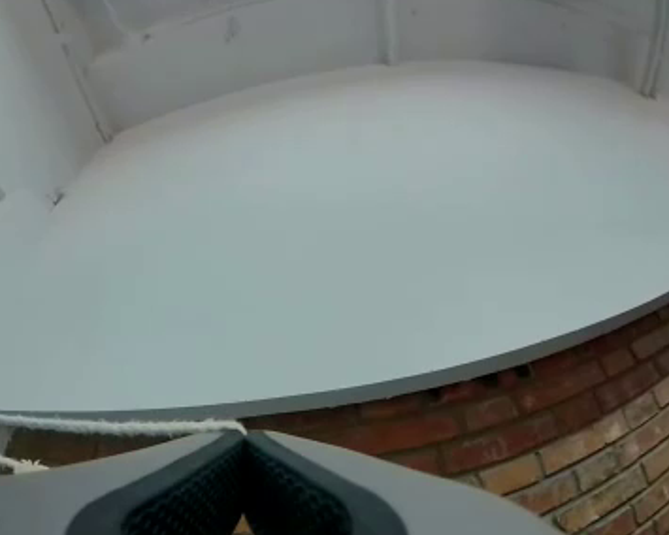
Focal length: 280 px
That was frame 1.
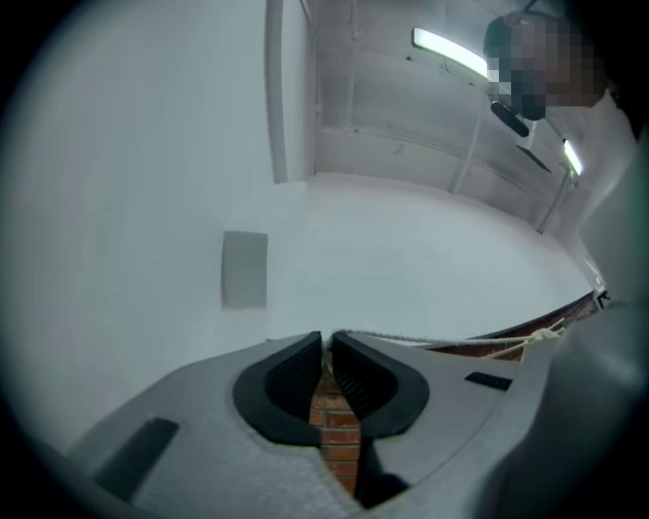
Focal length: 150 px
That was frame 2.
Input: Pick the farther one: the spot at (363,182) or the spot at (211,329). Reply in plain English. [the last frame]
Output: The spot at (363,182) is more distant.
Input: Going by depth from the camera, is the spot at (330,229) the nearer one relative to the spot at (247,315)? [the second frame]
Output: No
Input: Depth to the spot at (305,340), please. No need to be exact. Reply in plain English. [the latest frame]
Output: Maybe 4 in.
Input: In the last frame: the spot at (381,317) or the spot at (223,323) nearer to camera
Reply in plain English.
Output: The spot at (223,323) is closest.
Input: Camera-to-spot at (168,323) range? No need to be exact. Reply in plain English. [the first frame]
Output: Roughly 18 in.
